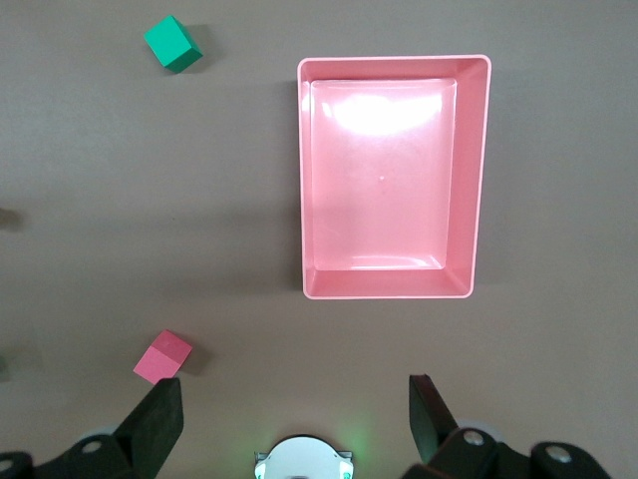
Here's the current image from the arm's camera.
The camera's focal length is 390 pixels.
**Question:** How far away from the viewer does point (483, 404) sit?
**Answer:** 709 mm

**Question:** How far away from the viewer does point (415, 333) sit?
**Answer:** 675 mm

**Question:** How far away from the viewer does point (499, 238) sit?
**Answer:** 629 mm

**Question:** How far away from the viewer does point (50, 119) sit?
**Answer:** 596 mm

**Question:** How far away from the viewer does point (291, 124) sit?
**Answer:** 591 mm

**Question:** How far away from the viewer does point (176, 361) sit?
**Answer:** 641 mm

